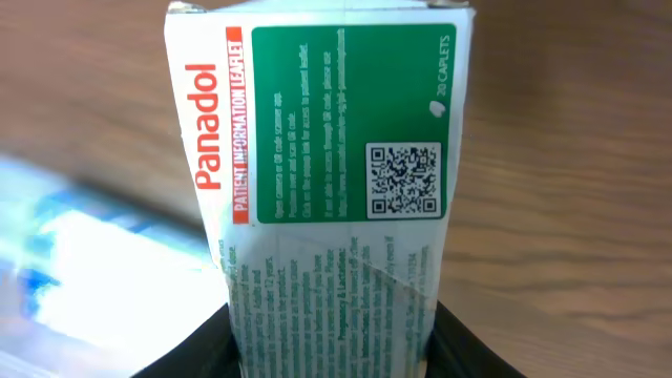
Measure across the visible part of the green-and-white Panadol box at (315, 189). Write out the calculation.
Physical size ≈ 4.9 cm
Edge pixels: (196, 189), (454, 189)
Size in the image = 454 - 196 = 258 px
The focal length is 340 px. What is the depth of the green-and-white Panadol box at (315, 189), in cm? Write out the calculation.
Distance from the camera = focal length * physical size / size in the image = 340 * 4.9 / 258 = 6.5 cm
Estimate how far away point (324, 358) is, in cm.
7.0
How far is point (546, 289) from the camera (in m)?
0.24
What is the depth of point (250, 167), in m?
0.06
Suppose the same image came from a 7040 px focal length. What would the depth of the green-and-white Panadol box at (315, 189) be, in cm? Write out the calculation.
Distance from the camera = focal length * physical size / size in the image = 7040 * 4.9 / 258 = 133.7 cm
